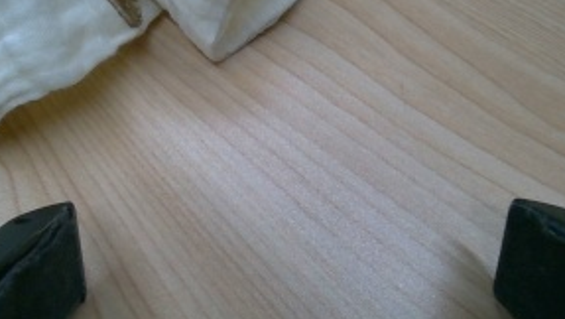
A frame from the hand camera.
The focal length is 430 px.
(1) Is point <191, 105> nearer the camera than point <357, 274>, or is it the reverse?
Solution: point <357, 274>
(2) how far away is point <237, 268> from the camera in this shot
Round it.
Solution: approximately 4 in
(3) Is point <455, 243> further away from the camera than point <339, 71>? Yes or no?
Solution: no
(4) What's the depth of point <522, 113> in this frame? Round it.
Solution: approximately 5 in
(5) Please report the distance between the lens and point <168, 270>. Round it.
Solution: approximately 4 in
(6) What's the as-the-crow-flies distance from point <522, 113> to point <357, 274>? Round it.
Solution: approximately 3 in
